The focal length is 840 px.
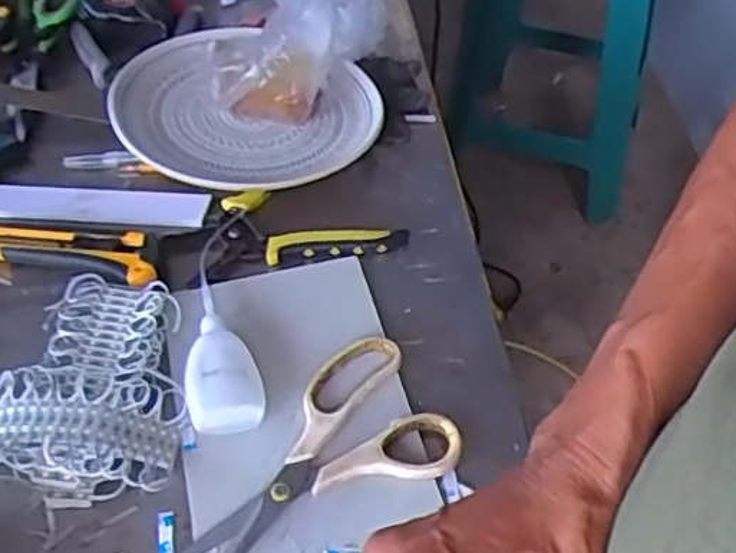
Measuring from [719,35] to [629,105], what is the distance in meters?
0.322

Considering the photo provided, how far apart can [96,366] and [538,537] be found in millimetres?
320

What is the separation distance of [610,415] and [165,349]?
12.34 inches

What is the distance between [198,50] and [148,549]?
1.367 ft

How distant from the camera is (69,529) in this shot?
47.3 cm

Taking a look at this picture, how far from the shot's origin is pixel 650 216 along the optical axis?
1.814 metres

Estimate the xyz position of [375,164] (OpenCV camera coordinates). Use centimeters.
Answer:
(0.6, -8.8, 65.9)

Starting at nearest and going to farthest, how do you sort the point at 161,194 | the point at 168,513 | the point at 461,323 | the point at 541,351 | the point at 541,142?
1. the point at 168,513
2. the point at 461,323
3. the point at 161,194
4. the point at 541,351
5. the point at 541,142

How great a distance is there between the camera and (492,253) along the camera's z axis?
157.8 cm

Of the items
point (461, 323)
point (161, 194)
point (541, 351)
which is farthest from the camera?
point (541, 351)

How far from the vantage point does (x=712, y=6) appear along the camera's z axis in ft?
5.674

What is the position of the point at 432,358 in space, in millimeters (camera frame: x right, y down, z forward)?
(42, 54, 547)

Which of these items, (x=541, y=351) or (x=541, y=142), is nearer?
(x=541, y=351)

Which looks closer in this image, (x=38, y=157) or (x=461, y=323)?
(x=461, y=323)

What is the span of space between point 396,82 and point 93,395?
38.3 centimetres

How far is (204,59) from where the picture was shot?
2.311 feet

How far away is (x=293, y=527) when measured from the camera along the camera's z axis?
0.467 metres

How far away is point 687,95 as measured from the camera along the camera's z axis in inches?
70.80

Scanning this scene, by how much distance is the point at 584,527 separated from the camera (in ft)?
0.953

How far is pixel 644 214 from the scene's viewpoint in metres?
1.810

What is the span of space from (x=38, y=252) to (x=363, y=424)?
265mm

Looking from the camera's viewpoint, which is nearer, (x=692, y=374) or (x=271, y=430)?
(x=692, y=374)

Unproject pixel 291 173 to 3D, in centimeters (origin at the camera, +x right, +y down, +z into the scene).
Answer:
(-5.7, -7.7, 62.8)
